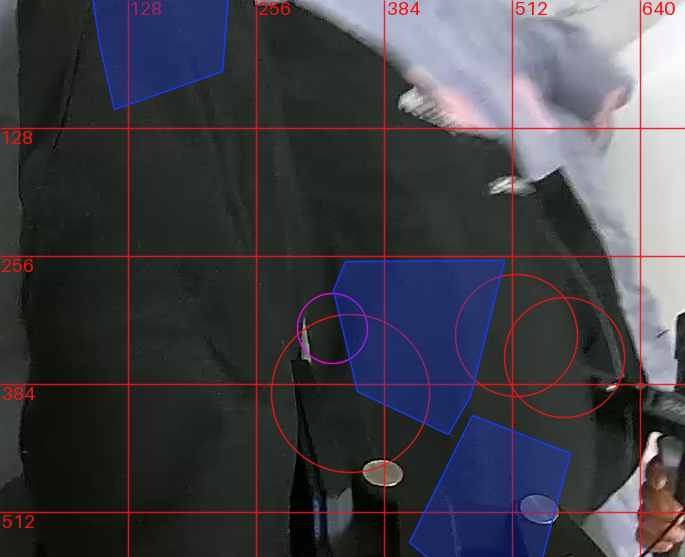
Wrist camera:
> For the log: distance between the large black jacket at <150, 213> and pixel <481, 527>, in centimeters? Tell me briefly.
I'd say 8.0 centimetres.
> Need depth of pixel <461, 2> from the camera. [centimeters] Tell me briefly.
Roughly 81.5 centimetres.
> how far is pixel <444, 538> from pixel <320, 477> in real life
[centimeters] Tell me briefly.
Best guess: 2.4 centimetres.
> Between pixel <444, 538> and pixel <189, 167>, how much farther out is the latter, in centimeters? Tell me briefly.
Pixel <189, 167> is 3.0 centimetres farther back.
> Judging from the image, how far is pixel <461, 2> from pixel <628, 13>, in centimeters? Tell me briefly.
Close to 47.5 centimetres.
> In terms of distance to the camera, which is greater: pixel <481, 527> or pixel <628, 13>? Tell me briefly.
Pixel <628, 13> is further.
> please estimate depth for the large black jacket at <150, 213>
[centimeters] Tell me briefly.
Its depth is about 8.9 centimetres.
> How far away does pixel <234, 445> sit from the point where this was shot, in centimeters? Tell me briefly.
The camera is 7.6 centimetres from pixel <234, 445>.
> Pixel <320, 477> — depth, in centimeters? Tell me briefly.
I'd say 8.3 centimetres.
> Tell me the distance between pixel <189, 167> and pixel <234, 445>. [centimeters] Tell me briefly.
Looks like 5.5 centimetres.
